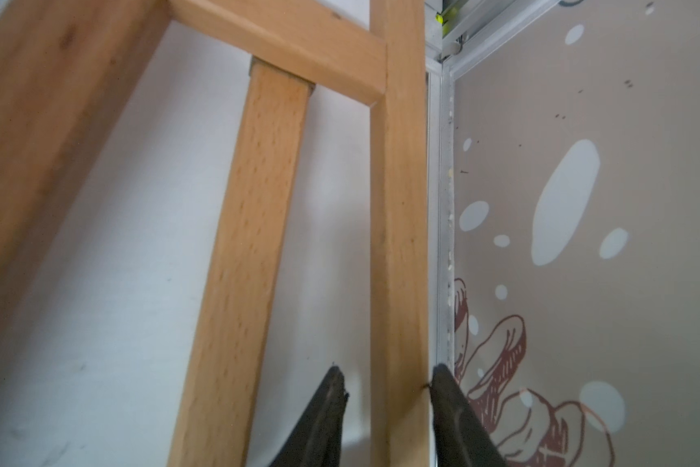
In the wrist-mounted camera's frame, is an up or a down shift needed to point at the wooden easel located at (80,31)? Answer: up
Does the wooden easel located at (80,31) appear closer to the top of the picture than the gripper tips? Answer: yes
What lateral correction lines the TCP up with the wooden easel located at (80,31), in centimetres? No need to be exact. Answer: left: 7
